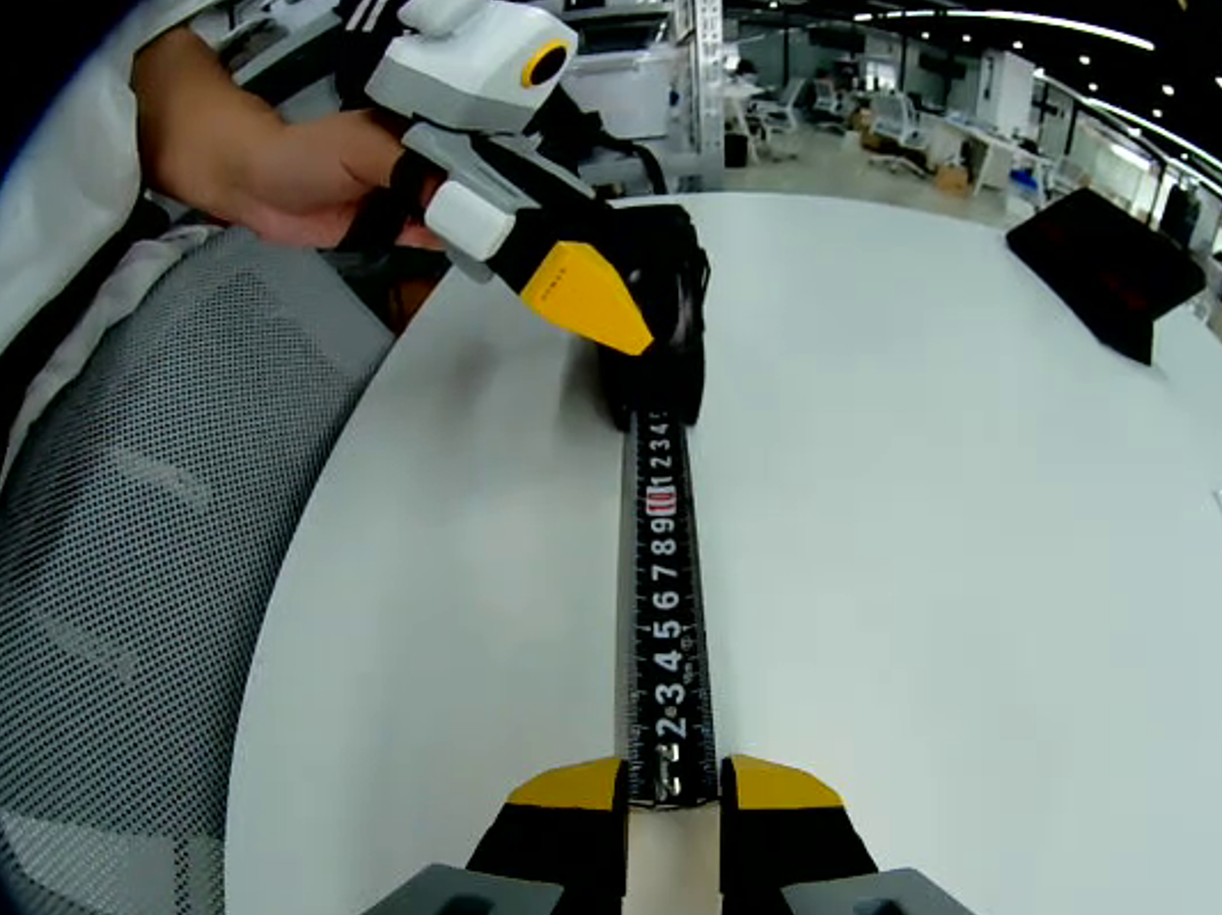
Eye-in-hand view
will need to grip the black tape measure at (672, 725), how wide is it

I'd estimate 21 millimeters.

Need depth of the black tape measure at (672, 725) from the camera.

The camera is 121 millimeters from the black tape measure at (672, 725).

